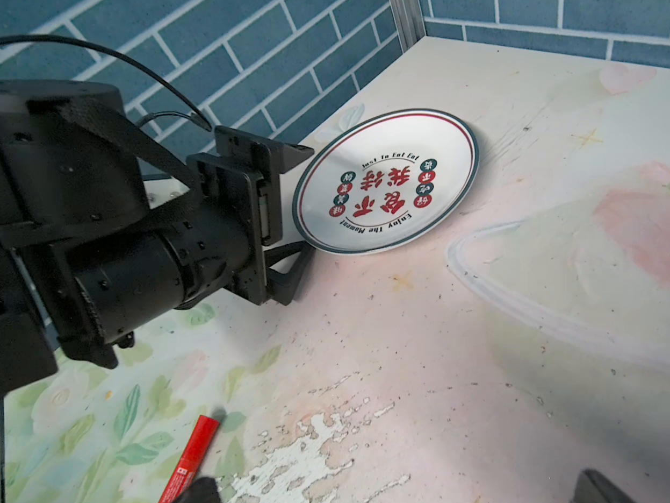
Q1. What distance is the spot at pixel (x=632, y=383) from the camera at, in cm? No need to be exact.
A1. Maybe 19 cm.

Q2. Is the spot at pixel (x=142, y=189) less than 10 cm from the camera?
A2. nope

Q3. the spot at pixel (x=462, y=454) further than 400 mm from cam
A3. nope

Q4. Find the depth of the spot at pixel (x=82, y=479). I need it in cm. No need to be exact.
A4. Estimated at 34 cm.

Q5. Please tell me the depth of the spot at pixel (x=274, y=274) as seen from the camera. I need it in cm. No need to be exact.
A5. 34 cm, roughly.

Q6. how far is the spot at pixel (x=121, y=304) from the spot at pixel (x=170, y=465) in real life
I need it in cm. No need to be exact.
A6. About 16 cm apart.

